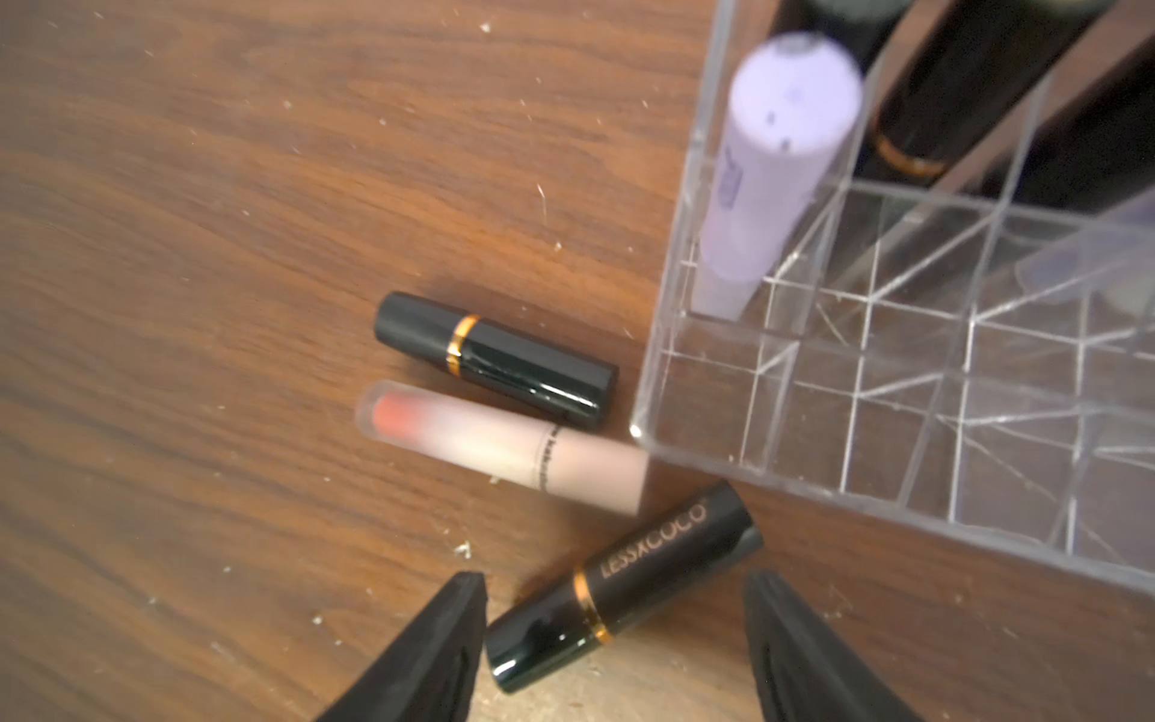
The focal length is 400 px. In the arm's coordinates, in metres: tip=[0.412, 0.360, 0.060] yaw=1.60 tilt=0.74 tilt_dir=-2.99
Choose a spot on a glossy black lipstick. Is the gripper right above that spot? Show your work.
Glossy black lipstick: pixel (624, 588)
Going straight down, the gripper lands at: (605, 578)
Offset right in the image ≈ 0.005 m
Offset up in the image ≈ -0.002 m
Image right, in the arm's axes = (cos(yaw), sin(yaw)) = (cos(1.60), sin(1.60)) = (-0.029, 1.000)
Image up, in the arm's axes = (-sin(yaw), cos(yaw)) = (-1.000, -0.029)
Move = offset right · image right + offset up · image up = 0.005 · (-0.029, 1.000) + (-0.002) · (-1.000, -0.029) = (0.002, 0.005) m
Target = tip + move = (0.412, 0.360) + (0.002, 0.005) = (0.414, 0.365) m
Length of the move = √(0.002² + 0.005²) = 0.005 m
Lined up (within 0.02 m)? 0.005 < 0.02, so yes
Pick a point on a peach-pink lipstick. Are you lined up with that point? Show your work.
Peach-pink lipstick: pixel (506, 444)
Going straight down, the gripper lands at: (605, 578)
Offset right in the image ≈ -0.031 m
Offset up in the image ≈ 0.033 m
Image right, in the arm's axes = (cos(yaw), sin(yaw)) = (cos(1.60), sin(1.60)) = (-0.029, 1.000)
Image up, in the arm's axes = (-sin(yaw), cos(yaw)) = (-1.000, -0.029)
Move = offset right · image right + offset up · image up = -0.031 · (-0.029, 1.000) + 0.033 · (-1.000, -0.029) = (-0.032, -0.032) m
Target = tip + move = (0.412, 0.360) + (-0.032, -0.032) = (0.380, 0.328) m
Length of the move = √((-0.032)² + (-0.032)²) = 0.045 m
Lined up (within 0.02 m)? 0.045 ≥ 0.02, so no
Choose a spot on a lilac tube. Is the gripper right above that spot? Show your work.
Lilac tube: pixel (775, 162)
Going straight down, the gripper lands at: (605, 578)
Offset right in the image ≈ 0.032 m
Offset up in the image ≈ 0.069 m
Image right, in the arm's axes = (cos(yaw), sin(yaw)) = (cos(1.60), sin(1.60)) = (-0.029, 1.000)
Image up, in the arm's axes = (-sin(yaw), cos(yaw)) = (-1.000, -0.029)
Move = offset right · image right + offset up · image up = 0.032 · (-0.029, 1.000) + 0.069 · (-1.000, -0.029) = (-0.070, 0.030) m
Target = tip + move = (0.412, 0.360) + (-0.070, 0.030) = (0.342, 0.390) m
Length of the move = √((-0.070)² + 0.030²) = 0.076 m
Lined up (within 0.02 m)? 0.076 ≥ 0.02, so no
